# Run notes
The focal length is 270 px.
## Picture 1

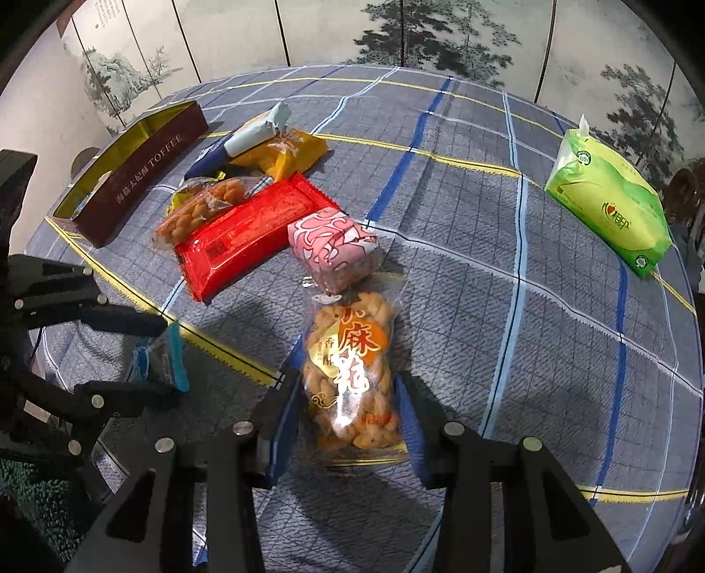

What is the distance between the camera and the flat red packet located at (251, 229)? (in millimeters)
161 mm.

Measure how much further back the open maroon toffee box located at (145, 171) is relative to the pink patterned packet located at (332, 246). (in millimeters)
99 mm.

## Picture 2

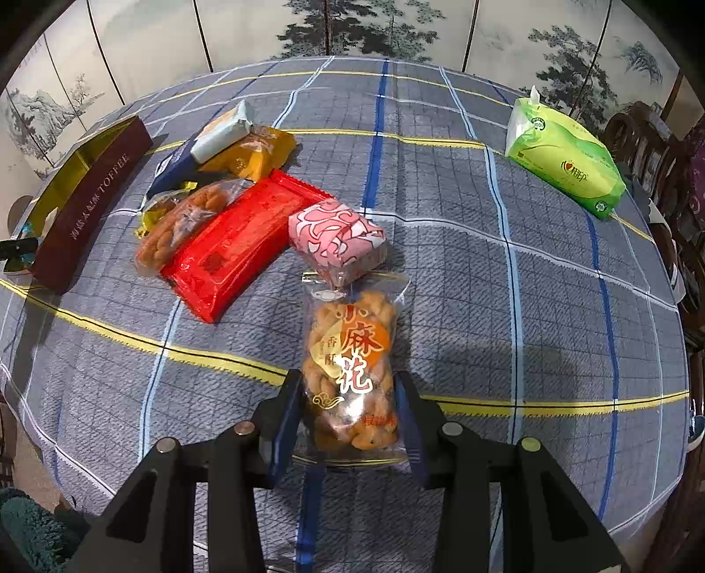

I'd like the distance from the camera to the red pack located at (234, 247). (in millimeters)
145 mm.

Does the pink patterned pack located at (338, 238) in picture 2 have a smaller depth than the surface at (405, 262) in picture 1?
Yes.

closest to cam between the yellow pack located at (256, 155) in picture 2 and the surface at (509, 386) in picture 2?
The surface at (509, 386) in picture 2.

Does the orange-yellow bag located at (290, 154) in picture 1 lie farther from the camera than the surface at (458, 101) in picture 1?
No.

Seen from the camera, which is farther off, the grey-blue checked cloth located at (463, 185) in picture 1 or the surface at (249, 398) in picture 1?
The grey-blue checked cloth located at (463, 185) in picture 1.

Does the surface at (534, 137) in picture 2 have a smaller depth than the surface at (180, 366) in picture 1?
No.

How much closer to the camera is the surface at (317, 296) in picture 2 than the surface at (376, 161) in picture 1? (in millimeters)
72 mm.

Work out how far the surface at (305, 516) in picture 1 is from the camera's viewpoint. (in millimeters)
97 mm.

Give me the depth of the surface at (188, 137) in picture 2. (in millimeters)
232 mm.

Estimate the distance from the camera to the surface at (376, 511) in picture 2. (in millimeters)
99 mm.

